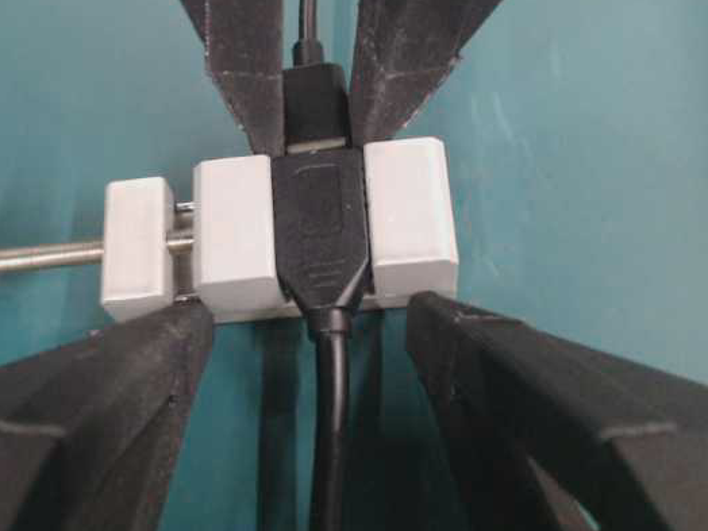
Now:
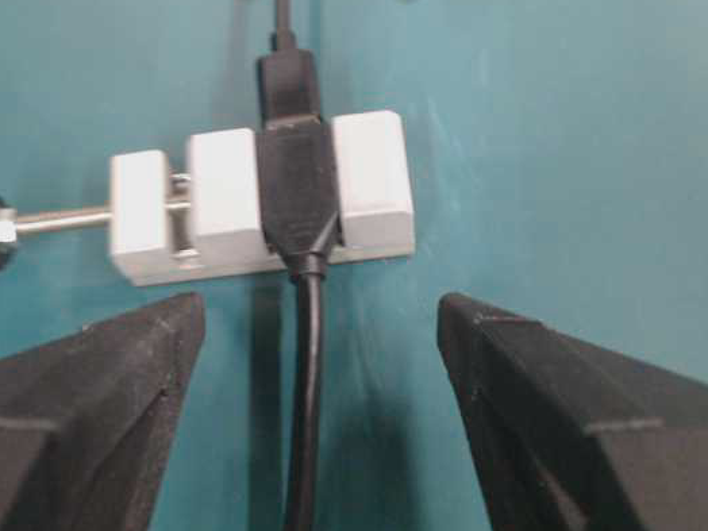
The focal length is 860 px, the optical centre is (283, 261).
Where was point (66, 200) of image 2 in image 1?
[53, 232]
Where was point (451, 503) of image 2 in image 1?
out of view
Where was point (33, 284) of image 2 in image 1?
[10, 331]
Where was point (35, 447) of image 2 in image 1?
on the gripper
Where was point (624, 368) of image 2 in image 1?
on the gripper
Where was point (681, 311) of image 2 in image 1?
out of view
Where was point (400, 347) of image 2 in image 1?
hidden
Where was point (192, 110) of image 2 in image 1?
[201, 129]
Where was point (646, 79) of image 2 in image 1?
out of view
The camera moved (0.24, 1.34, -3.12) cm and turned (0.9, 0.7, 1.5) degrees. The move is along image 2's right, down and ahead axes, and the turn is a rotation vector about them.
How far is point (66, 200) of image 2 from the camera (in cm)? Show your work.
Same point in image 1: (53, 232)
Lens distortion: small
Corrected for the turn = (53, 232) rotated by (-0.9, -0.7, -1.5) degrees = (41, 252)
Parallax in y = 252 - 200 = 52 px
Pixels from centre = 252 - 261 = -9 px
Depth = (focal length · move down - pixels from centre · move ahead) / parallax = (860 · 1.34 - (-9) · (-3.12)) / 52 = (1152.4 - 28.08) / 52 = 1124.32 / 52 = 21.6 cm
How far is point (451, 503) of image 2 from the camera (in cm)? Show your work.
Same point in image 1: out of view, so can't triangulate
Estimated depth ≈ 17.8 cm
